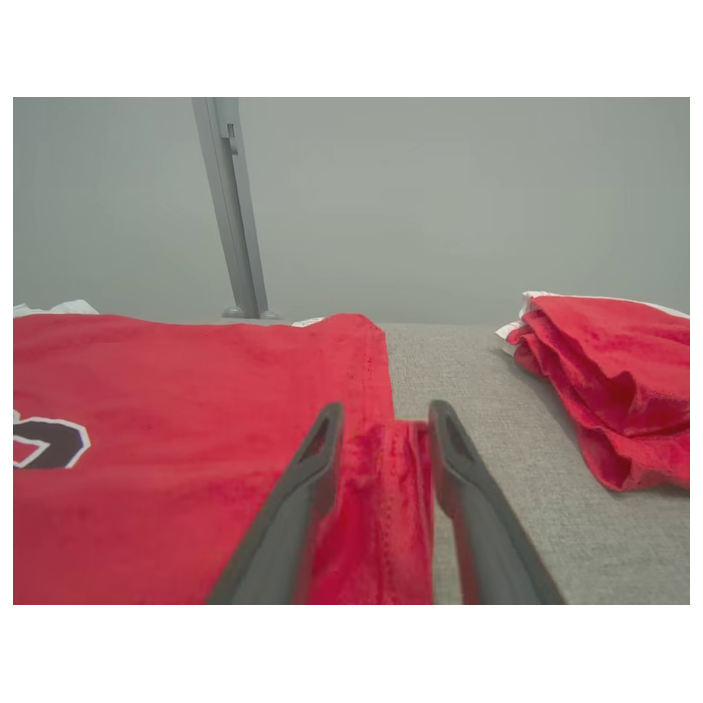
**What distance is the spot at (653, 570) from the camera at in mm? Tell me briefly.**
The depth is 109 mm.

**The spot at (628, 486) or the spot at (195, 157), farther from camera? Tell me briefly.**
It's the spot at (195, 157).

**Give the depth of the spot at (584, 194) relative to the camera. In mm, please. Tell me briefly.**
That's 467 mm.

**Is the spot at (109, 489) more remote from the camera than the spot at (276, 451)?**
No.

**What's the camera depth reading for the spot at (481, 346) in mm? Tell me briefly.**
Depth: 262 mm.

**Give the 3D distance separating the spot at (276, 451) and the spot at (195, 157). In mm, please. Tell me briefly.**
roughly 507 mm

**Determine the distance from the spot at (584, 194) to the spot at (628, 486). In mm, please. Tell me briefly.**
Around 477 mm.

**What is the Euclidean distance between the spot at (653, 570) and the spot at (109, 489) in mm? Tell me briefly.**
Looks like 206 mm.

